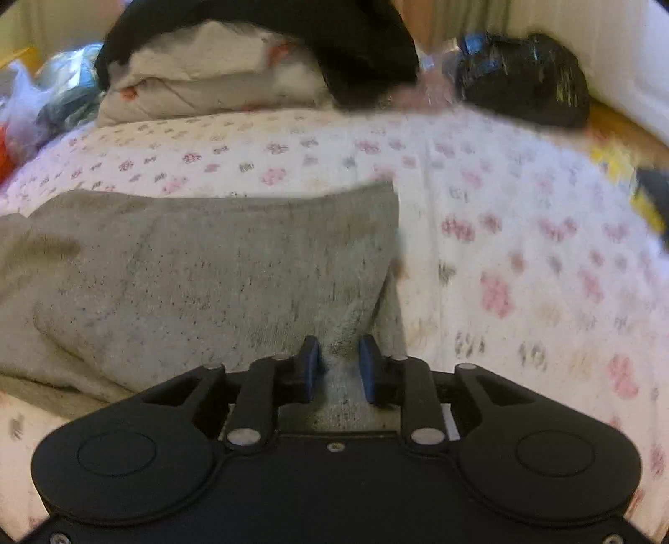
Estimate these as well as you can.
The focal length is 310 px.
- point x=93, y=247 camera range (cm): 17
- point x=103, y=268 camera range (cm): 16
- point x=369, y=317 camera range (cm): 16
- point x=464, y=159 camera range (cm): 33
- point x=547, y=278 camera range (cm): 21
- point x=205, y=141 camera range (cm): 37
